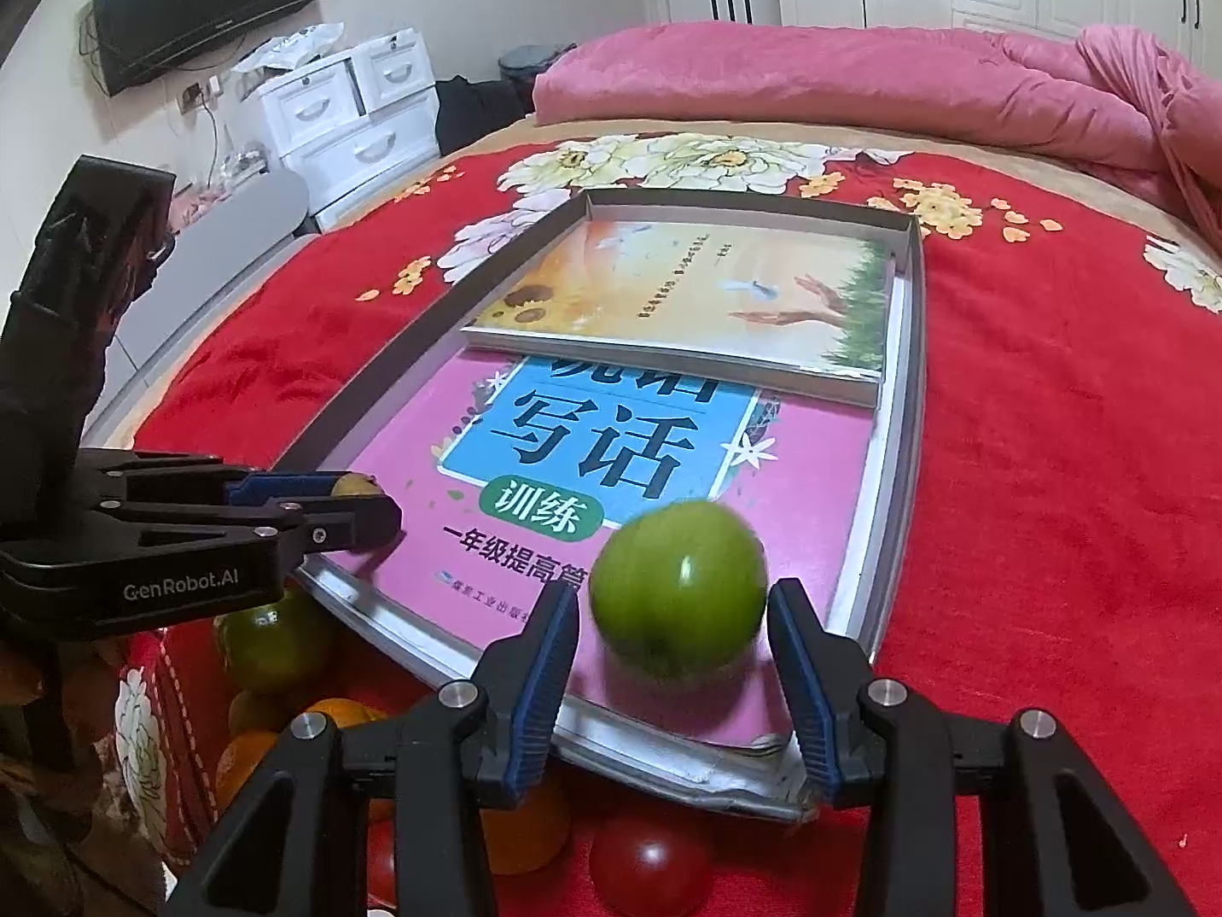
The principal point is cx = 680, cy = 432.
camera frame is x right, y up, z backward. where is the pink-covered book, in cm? (-6.3, -0.3, -19.6)
